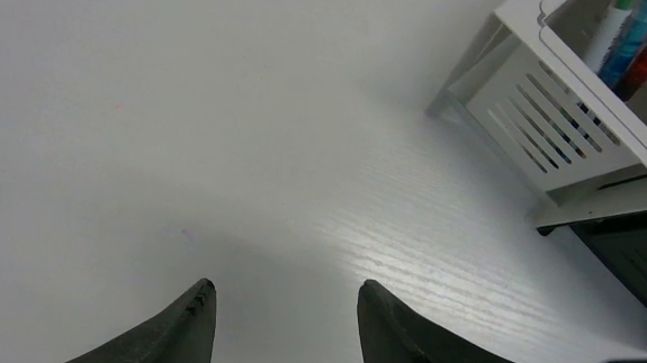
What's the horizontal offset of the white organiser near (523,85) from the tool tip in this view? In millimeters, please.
Roughly 118 mm to the right.

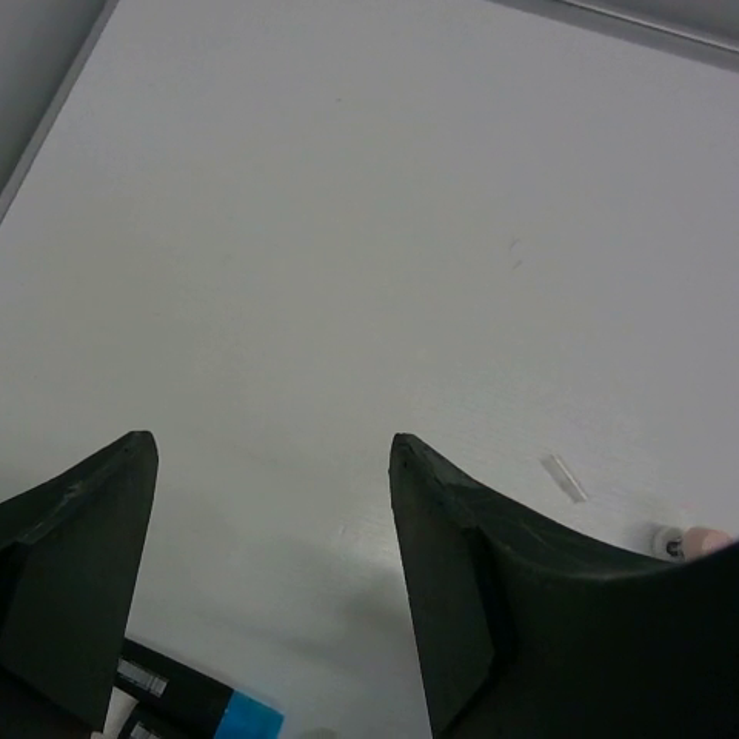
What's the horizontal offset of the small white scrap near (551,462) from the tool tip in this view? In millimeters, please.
Roughly 171 mm to the right.

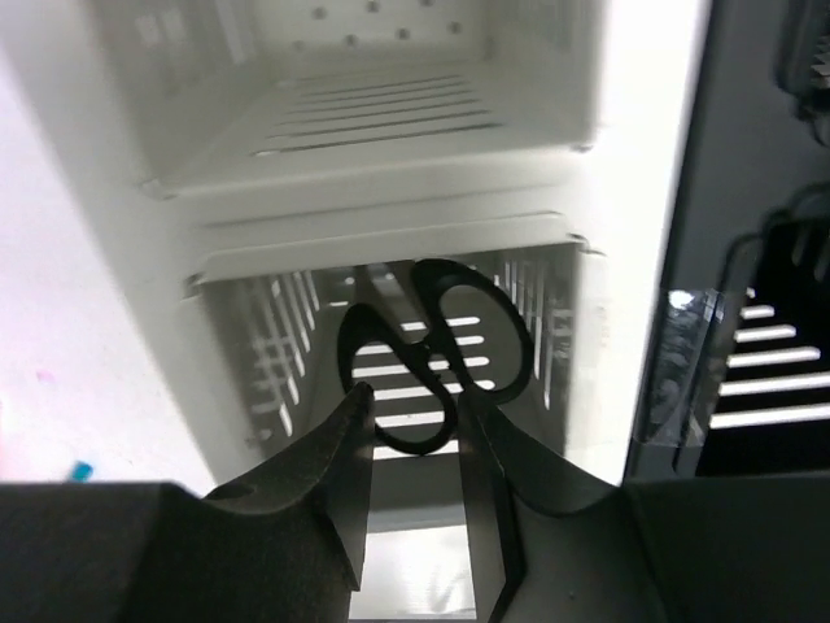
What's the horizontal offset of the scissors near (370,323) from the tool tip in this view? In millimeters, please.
Roughly 14 mm to the left.

